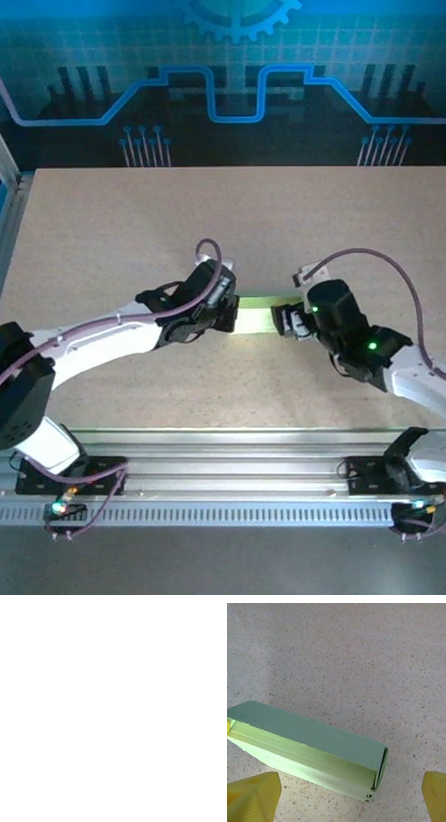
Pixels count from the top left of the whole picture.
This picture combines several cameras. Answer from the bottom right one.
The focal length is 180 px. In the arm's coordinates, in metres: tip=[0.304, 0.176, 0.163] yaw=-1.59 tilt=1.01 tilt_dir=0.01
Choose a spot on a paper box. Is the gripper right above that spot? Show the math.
Paper box: at (307, 749)
Going straight down, the gripper lands at: (355, 805)
Offset right in the image: about -0.036 m
Offset up in the image: about 0.031 m
Image right, in the arm's axes = (cos(yaw), sin(yaw)) = (cos(-1.59), sin(-1.59)) = (-0.019, -1.000)
Image up, in the arm's axes = (-sin(yaw), cos(yaw)) = (1.000, -0.019)
Move = offset right * image right + offset up * image up = -0.036 * (-0.019, -1.000) + 0.031 * (1.000, -0.019) = (0.032, 0.035) m
New position = tip + move = (0.304, 0.176) + (0.032, 0.035) = (0.336, 0.211) m
Length of the move = sqrt(0.032^2 + 0.035^2) = 0.047 m
Lined up (within 0.02 m)? 0.047 >= 0.02, so no
